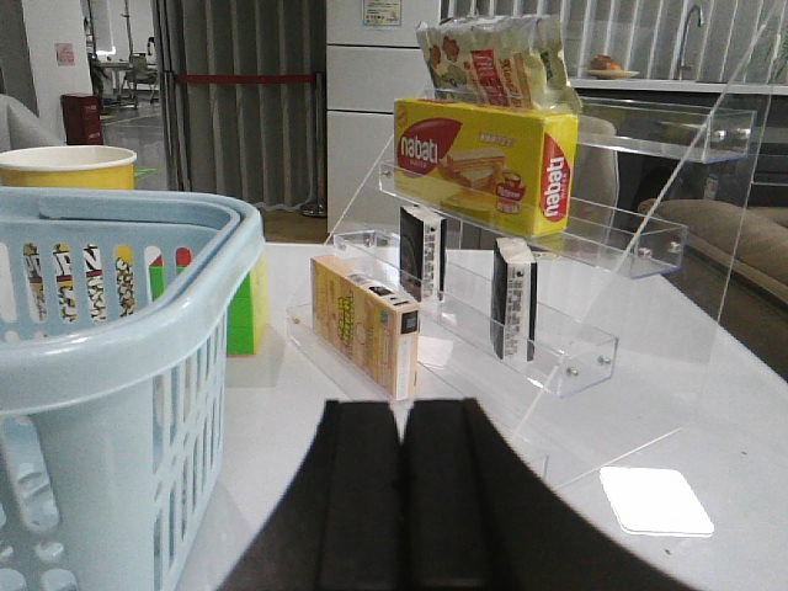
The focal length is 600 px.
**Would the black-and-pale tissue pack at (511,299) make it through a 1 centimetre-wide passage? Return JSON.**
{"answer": false}

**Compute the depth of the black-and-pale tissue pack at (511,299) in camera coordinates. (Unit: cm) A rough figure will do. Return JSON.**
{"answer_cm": 41}

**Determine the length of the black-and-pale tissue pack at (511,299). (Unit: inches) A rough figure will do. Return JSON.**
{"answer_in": 3}

